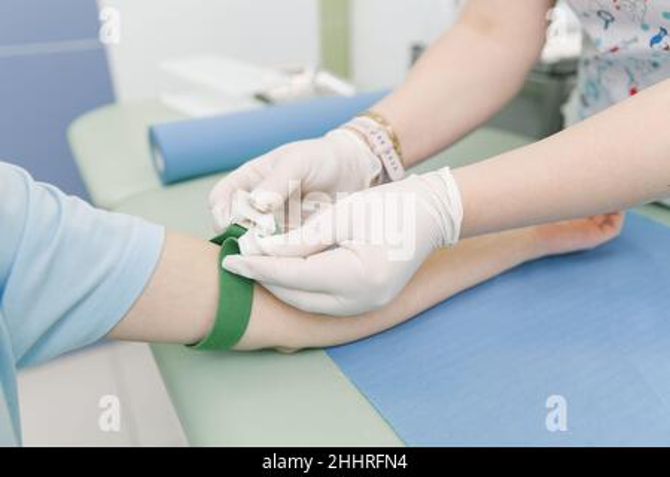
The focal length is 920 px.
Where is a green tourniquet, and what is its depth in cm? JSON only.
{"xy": [230, 297], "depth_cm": 74.0}
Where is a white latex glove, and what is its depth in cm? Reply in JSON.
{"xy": [355, 246], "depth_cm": 73.3}
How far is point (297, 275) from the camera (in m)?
0.725
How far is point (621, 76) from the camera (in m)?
0.946
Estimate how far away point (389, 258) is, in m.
0.729
